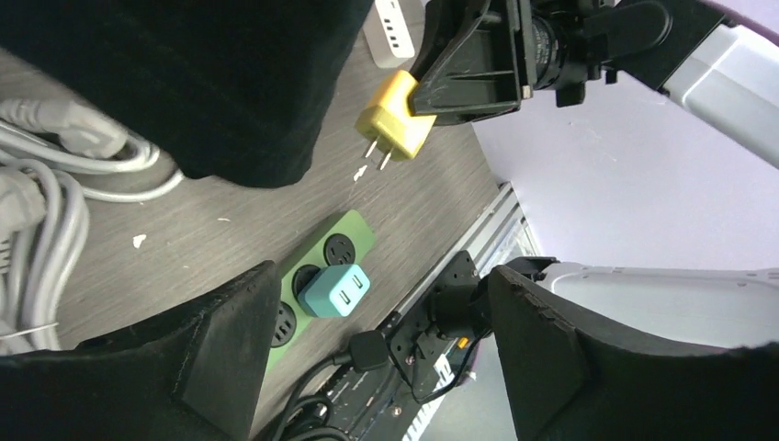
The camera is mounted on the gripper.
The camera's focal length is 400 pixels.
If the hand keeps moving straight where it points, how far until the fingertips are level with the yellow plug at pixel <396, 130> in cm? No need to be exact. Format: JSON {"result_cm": 12}
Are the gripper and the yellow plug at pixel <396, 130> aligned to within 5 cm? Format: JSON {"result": true}
